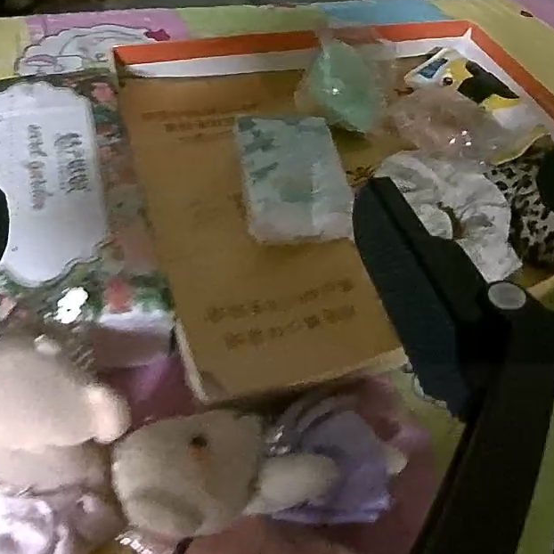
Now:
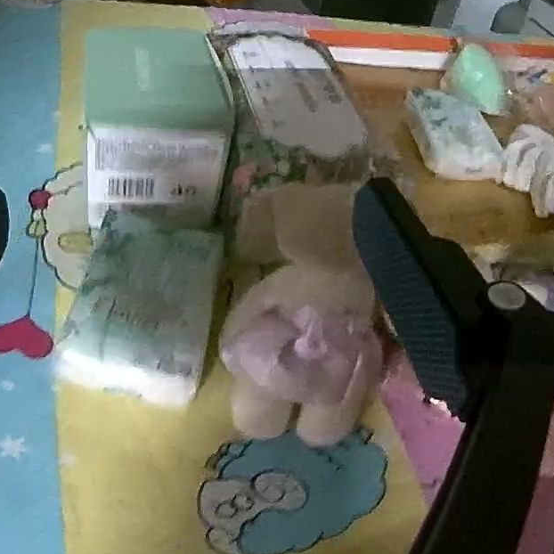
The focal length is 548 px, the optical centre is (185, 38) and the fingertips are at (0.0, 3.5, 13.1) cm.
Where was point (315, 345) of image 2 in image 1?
[3, 520]
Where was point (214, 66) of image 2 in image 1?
out of view
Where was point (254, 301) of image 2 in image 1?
out of view
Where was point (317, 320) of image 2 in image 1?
out of view
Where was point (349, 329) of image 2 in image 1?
[40, 509]
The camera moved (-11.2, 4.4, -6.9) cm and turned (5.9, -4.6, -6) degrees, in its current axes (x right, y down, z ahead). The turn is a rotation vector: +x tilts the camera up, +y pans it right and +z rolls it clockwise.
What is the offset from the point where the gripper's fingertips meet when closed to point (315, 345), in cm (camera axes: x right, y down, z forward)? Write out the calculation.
In image 1: (3, 520)
Lens distortion: too large to triangulate
Estimated depth ≈ 17.2 cm
Right of the camera ≈ 4.7 cm
Down from the camera ≈ 11.1 cm
Offset = (right, down, depth) - fingertips = (4.7, 11.1, 17.2) - (0.0, 3.5, 13.1) = (4.7, 7.6, 4.1) cm
Between the fingers? no
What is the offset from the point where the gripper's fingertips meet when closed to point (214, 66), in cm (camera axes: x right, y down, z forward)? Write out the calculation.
In image 1: out of view, so can't triangulate
Estimated depth ≈ 27.8 cm
Right of the camera = (x - centre x) · depth / focal length = (214 - 185) · 27.8 / 548 = 1.5 cm
Down from the camera = (y - centre y) · depth / focal length = (66 - 38) · 27.8 / 548 = 1.4 cm
Offset = (right, down, depth) - fingertips = (1.5, 1.4, 27.8) - (0.0, 3.5, 13.1) = (1.5, -2.1, 14.7) cm
Between the fingers? no
